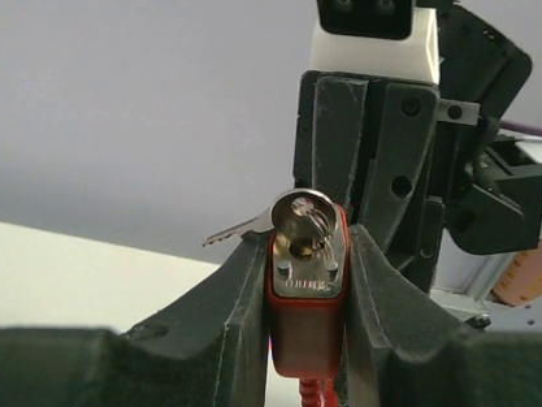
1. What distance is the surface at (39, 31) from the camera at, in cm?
52.3 centimeters
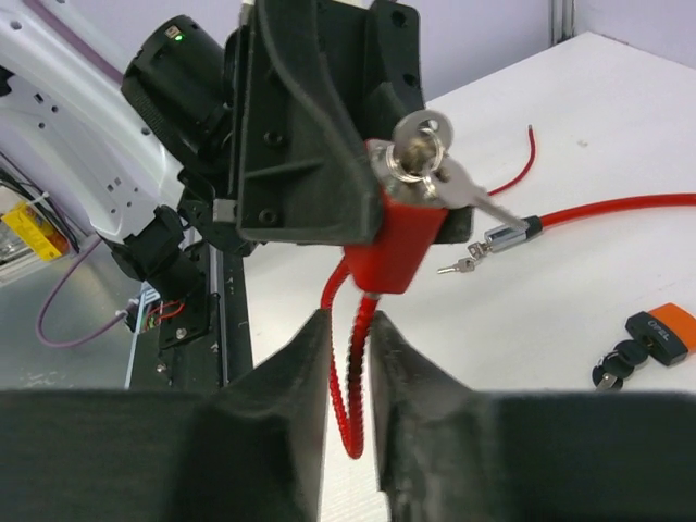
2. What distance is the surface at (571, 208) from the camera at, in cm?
47.9 centimeters
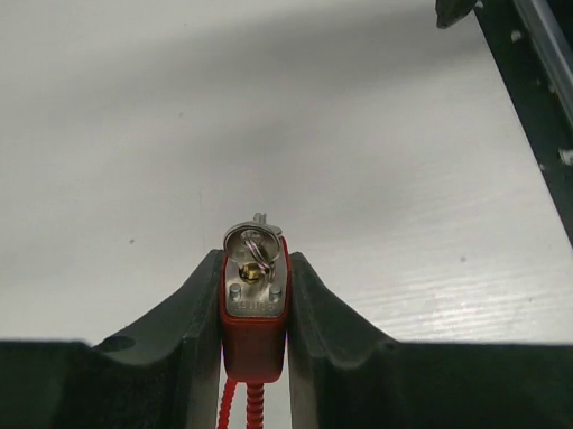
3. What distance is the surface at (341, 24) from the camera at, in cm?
36.3 centimeters
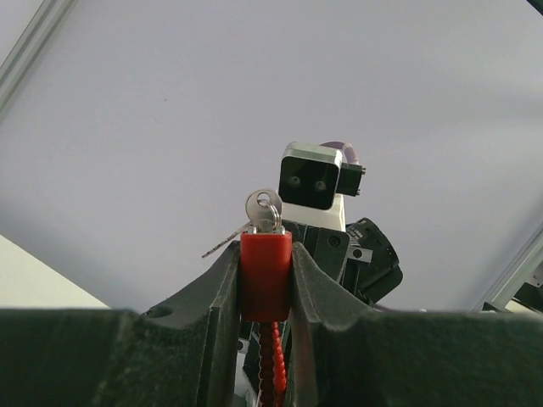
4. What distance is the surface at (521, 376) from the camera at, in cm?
3.0 centimeters
